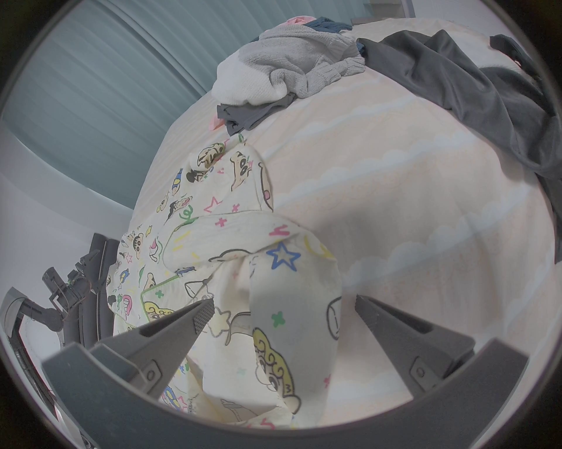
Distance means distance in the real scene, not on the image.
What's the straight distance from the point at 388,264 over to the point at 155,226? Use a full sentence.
Measured point to point, the point at 388,264 and the point at 155,226 are 359 millimeters apart.
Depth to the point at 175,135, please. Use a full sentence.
The camera depth at the point at 175,135 is 528 millimeters.
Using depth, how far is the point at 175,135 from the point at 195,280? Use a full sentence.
The Euclidean distance from the point at 175,135 to the point at 195,280 measures 711 millimeters.
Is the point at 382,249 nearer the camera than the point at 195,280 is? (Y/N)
Y
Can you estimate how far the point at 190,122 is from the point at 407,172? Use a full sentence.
Measured in 3D, the distance from the point at 407,172 to the point at 190,122 is 703 millimeters.
